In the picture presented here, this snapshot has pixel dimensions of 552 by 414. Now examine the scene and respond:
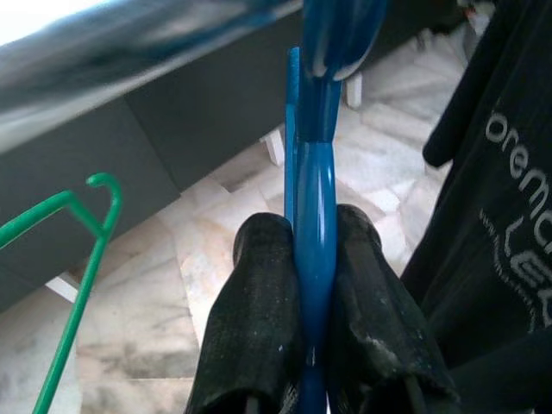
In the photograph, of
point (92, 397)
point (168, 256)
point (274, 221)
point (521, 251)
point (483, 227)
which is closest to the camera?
point (274, 221)

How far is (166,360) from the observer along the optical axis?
84.6cm

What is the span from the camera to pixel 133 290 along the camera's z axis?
3.213ft

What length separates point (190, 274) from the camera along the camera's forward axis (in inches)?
38.58

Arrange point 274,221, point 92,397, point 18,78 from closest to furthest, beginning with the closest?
point 274,221
point 18,78
point 92,397

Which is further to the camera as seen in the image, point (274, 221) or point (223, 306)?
point (274, 221)

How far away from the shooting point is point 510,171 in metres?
0.355

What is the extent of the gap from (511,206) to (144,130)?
64.8cm

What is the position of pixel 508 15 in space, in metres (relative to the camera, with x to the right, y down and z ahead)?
(0.224, -0.188, 0.347)

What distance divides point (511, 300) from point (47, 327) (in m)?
1.070

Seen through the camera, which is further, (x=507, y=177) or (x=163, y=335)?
(x=163, y=335)

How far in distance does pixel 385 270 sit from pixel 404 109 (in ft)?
4.301

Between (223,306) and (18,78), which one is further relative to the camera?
(18,78)

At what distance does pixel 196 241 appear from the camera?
1048 mm

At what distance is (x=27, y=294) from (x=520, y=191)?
92.3 cm

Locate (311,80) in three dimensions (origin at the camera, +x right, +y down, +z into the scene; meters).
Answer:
(0.006, -0.025, 0.068)

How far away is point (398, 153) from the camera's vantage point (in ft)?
3.716

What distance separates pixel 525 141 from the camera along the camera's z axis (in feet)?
1.081

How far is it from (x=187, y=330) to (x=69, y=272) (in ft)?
1.377

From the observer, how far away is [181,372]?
824 millimetres

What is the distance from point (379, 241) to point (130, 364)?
3.101 ft

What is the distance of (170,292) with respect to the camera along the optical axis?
0.955 m

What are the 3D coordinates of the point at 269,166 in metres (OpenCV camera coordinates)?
(-0.039, -0.134, 1.191)
